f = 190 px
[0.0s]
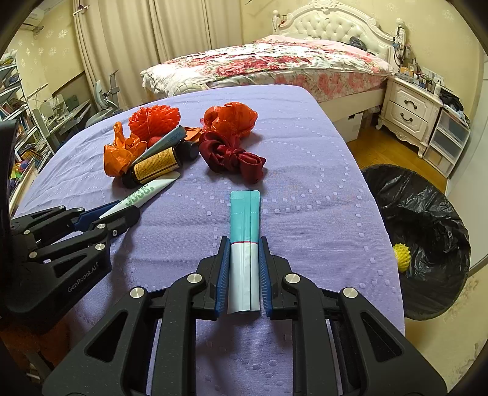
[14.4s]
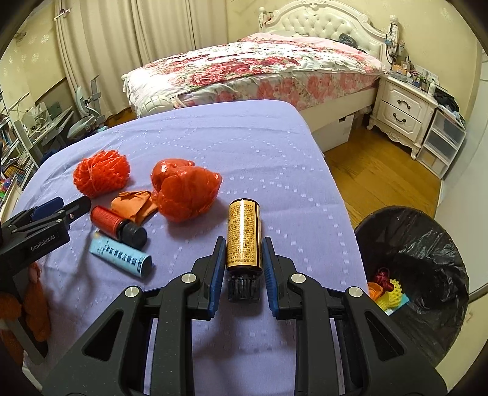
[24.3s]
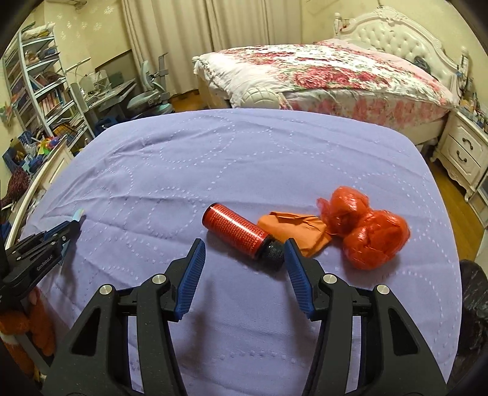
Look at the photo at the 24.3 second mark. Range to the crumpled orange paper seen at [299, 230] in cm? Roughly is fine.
14 centimeters
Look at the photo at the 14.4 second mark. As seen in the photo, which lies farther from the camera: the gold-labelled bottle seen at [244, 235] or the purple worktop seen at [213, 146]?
the purple worktop
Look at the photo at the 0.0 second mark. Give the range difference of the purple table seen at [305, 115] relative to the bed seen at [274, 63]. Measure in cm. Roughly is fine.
-37 centimeters
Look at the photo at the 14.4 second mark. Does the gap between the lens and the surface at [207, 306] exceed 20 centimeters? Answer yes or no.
no
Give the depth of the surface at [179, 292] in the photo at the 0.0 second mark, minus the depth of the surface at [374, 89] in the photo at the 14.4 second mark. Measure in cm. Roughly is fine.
-100 centimeters
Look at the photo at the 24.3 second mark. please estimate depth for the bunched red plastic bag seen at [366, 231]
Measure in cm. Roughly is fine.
11 centimeters
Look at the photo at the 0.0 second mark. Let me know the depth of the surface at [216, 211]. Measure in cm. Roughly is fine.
15 centimeters
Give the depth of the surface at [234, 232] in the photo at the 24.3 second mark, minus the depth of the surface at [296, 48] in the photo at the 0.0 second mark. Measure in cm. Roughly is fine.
-104 centimeters
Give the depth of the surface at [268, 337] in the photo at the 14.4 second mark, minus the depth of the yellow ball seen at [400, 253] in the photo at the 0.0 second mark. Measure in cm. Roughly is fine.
-14 centimeters
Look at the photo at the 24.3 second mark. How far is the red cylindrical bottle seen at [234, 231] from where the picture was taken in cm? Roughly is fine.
13 centimeters
